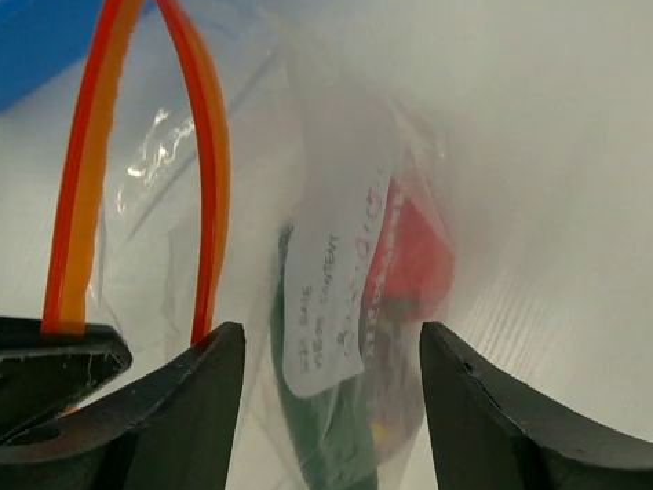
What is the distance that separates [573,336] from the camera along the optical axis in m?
0.363

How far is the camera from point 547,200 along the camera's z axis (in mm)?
364

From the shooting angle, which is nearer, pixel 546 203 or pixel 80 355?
pixel 80 355

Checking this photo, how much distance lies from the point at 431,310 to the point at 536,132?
141 millimetres

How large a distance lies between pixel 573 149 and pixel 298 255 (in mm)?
202

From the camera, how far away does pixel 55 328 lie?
0.177 meters

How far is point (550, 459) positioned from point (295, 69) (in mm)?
353

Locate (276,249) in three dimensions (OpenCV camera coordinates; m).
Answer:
(-0.035, 0.003, 0.380)

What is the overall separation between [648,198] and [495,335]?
5.48 inches

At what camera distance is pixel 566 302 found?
36.3 cm

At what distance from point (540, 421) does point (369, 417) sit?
0.307 metres

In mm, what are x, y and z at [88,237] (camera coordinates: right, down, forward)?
(-77, -2, 176)

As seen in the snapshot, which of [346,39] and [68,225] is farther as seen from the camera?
[346,39]

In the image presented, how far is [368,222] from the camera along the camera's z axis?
1.222ft

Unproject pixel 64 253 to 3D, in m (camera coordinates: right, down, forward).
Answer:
(-0.083, 0.003, 0.173)

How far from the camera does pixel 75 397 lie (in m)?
0.181

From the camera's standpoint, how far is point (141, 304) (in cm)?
39.0

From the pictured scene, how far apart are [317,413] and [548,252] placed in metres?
0.195

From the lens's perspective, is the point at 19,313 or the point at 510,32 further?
the point at 19,313

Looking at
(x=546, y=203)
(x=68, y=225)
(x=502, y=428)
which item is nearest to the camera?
(x=502, y=428)

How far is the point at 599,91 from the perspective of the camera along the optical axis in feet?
1.183

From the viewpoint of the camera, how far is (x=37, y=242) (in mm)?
396

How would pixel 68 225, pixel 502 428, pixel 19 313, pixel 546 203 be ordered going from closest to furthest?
1. pixel 502 428
2. pixel 68 225
3. pixel 546 203
4. pixel 19 313
